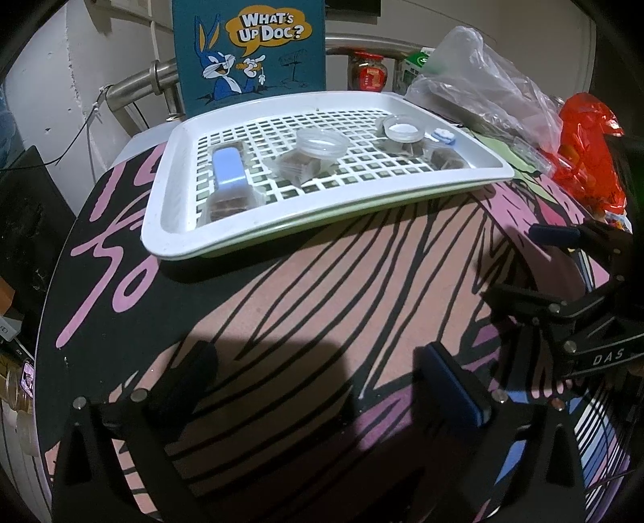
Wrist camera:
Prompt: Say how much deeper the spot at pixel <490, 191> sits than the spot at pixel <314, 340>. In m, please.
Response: 0.086 meters

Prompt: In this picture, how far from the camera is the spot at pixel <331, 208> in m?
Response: 0.123 meters

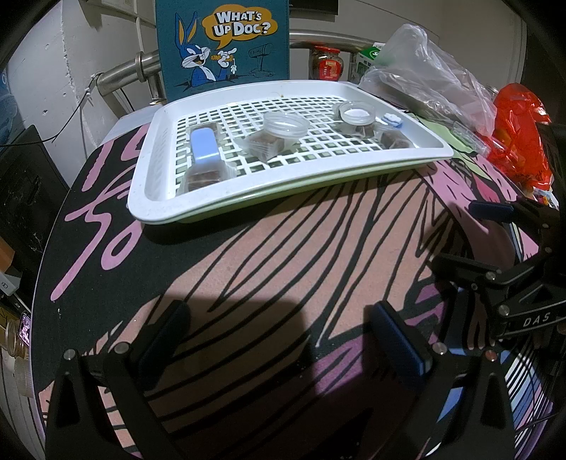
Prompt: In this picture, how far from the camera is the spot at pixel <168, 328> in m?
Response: 0.082 meters

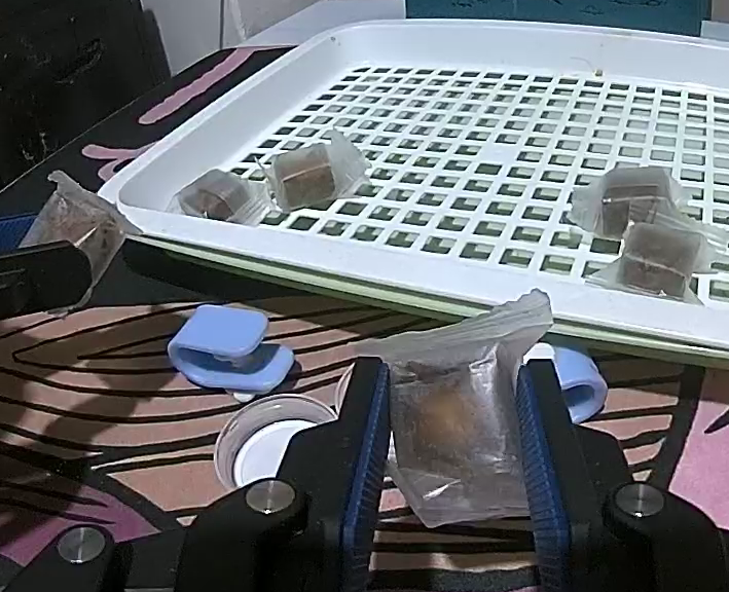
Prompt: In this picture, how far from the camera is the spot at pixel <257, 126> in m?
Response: 0.352 meters

